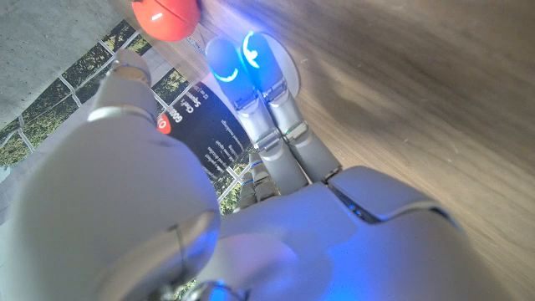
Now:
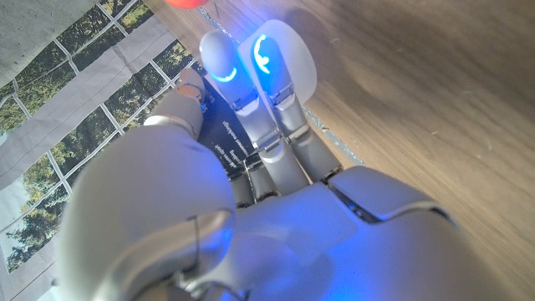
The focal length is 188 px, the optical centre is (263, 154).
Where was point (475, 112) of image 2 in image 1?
[435, 118]
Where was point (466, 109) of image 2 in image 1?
[426, 115]
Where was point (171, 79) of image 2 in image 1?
[168, 105]
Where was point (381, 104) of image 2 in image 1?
[355, 116]
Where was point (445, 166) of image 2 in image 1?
[423, 172]
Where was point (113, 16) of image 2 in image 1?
[114, 51]
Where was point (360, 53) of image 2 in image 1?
[328, 71]
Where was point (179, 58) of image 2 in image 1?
[176, 84]
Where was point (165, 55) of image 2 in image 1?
[162, 83]
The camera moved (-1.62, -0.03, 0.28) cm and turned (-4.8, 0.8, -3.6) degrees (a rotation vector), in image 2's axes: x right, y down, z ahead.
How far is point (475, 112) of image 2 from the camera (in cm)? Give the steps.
Same point in image 1: (435, 118)
Lens distortion: small
With the camera's turn undone = (435, 118) rotated by (4.8, -0.8, 3.6) degrees = (436, 113)
Shift in x = 436 − 475 = -39 px
Pixels from centre = 436 − 263 = 173 px
Depth = (focal length × move right − pixels from centre × move ahead) / shift = (188 × (-1.62) − 173 × 0.28) / (-39) = (-304.56 − 48.44) / (-39) = -353 / (-39) = 9.1 cm
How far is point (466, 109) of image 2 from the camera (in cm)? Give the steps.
Same point in image 1: (426, 115)
Lens distortion: small
With the camera's turn undone = (426, 115) rotated by (4.8, -0.8, 3.6) degrees = (427, 109)
Shift in x = 427 − 466 = -39 px
Pixels from centre = 427 − 263 = 164 px
Depth = (focal length × move right − pixels from centre × move ahead) / shift = (188 × (-1.62) − 164 × 0.28) / (-39) = (-304.56 − 45.92) / (-39) = -350.48 / (-39) = 9.0 cm
